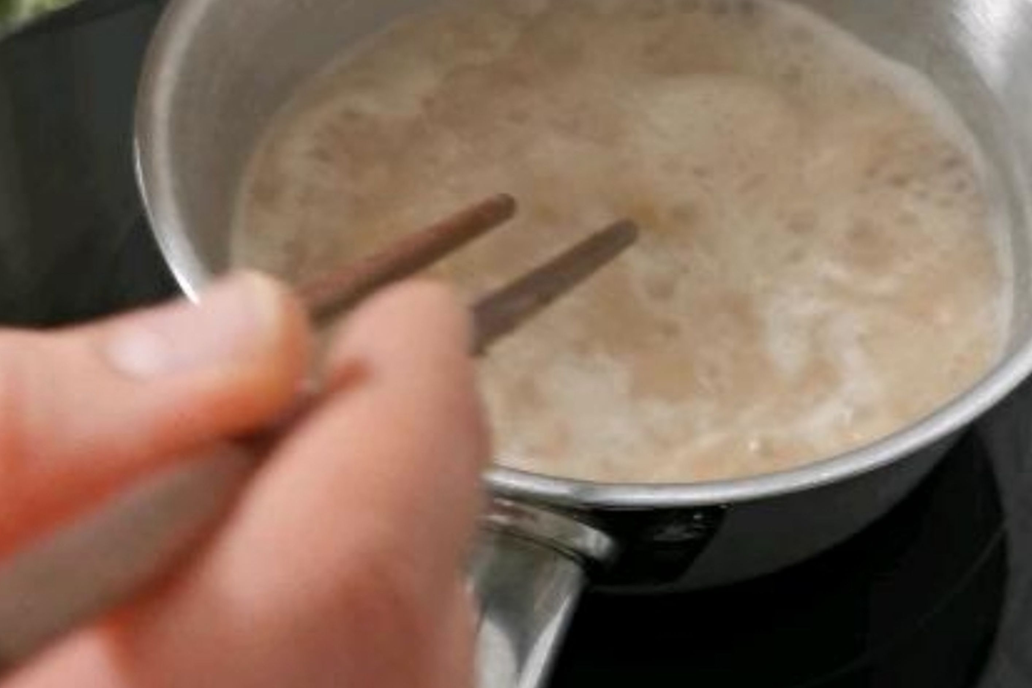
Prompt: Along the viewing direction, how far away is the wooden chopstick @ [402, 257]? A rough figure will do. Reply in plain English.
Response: Depth: 57 cm.

